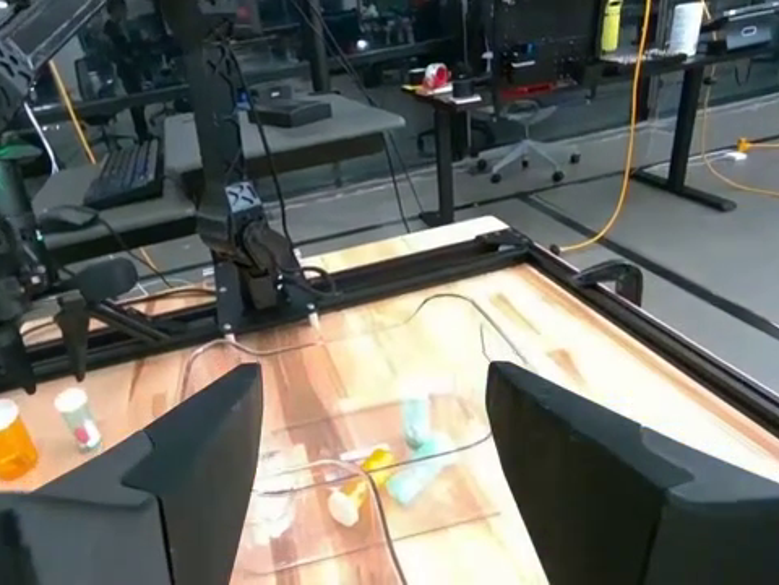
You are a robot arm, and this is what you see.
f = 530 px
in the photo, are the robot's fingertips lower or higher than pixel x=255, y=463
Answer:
The robot's fingertips are higher in the photo.
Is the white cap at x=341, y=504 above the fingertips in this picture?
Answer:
No.
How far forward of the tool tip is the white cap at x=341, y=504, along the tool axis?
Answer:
About 22.7 cm, forward only.
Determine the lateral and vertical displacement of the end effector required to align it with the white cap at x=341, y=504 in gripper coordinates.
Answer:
You'd move 0.3 cm to the left and 23.9 cm down.
